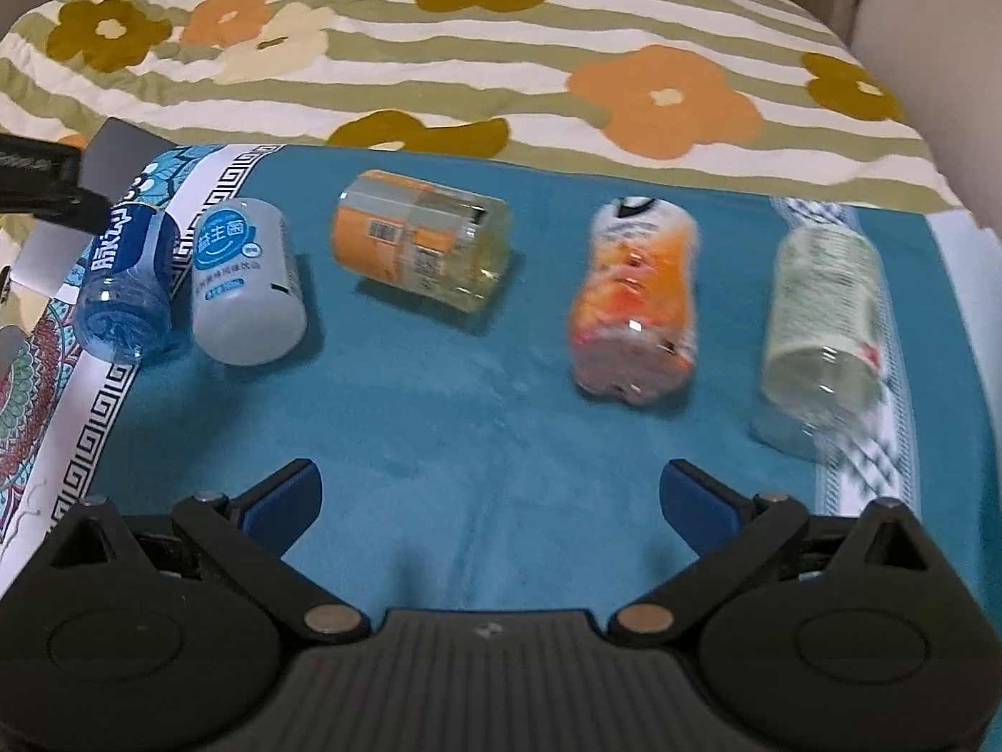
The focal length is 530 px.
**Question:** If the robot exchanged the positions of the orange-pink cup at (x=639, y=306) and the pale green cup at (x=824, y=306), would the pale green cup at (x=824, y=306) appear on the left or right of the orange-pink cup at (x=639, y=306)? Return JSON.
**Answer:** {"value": "left"}

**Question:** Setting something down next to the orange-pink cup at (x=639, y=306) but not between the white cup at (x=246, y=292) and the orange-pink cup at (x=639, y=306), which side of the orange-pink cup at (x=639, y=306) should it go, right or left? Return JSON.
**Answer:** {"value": "right"}

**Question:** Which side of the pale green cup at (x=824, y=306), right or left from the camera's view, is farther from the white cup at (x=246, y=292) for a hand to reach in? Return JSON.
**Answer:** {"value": "right"}

